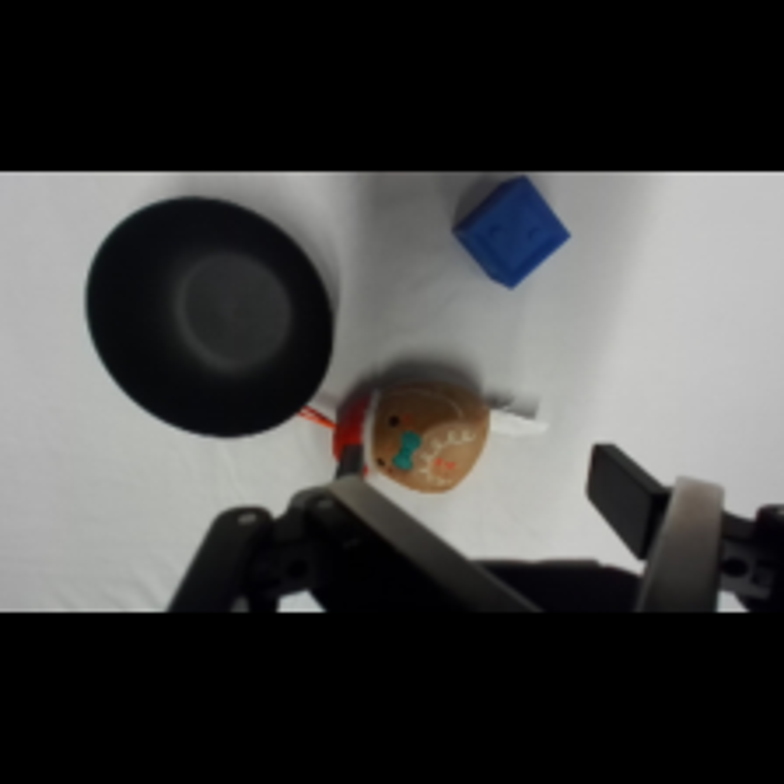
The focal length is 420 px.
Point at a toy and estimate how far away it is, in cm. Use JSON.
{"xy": [425, 439], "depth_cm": 32.9}
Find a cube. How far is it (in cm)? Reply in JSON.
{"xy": [512, 229], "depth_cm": 30.0}
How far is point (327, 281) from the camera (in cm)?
35.7
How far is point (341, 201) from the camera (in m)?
0.335
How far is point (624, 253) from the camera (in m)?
0.360
